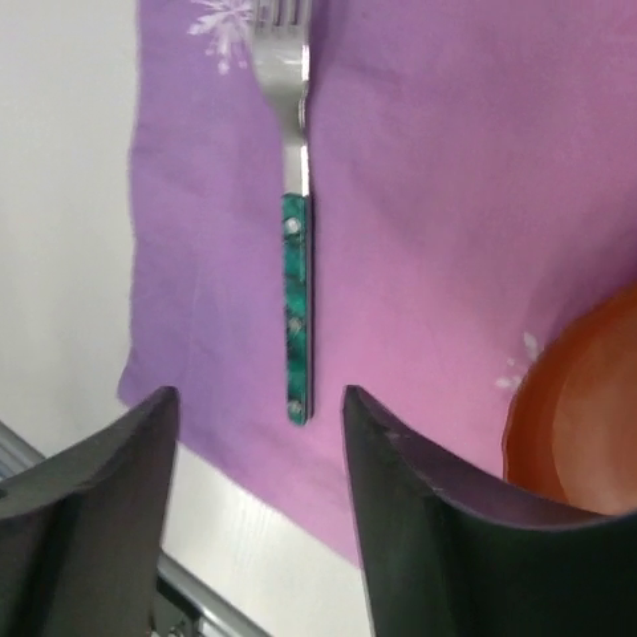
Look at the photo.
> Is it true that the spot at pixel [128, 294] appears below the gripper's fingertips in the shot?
no
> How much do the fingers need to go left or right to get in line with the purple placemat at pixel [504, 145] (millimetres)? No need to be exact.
right: 76
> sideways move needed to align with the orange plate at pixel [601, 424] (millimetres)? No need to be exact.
right: 116
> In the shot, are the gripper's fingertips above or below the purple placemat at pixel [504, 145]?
below
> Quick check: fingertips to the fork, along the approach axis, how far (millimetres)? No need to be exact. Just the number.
119
